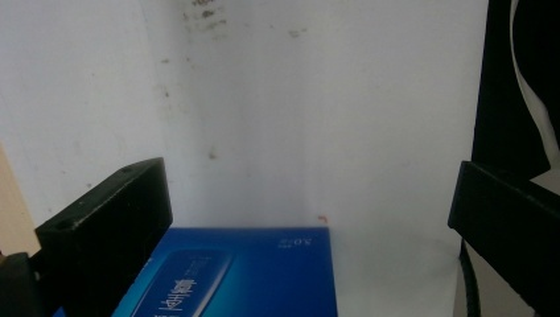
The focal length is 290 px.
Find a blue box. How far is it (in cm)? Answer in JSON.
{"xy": [245, 271], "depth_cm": 25.1}
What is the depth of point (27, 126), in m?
0.31
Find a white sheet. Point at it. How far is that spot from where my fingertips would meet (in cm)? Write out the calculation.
Where the fingertips would meet: at (304, 177), depth ≈ 11.4 cm
White sheet: at (317, 119), depth ≈ 27.8 cm
Forward = object depth − fingertip depth = 27.8 − 11.4 = 16.4 cm
Right of the fingertips ≈ 2.7 cm
Down from the fingertips ≈ -4.6 cm
Total distance = √(forward² + right² + down²) = √(16.4² + 2.7² + (-4.6)²) = 17.2 cm
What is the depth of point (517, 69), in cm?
25.2
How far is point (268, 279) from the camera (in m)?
0.24
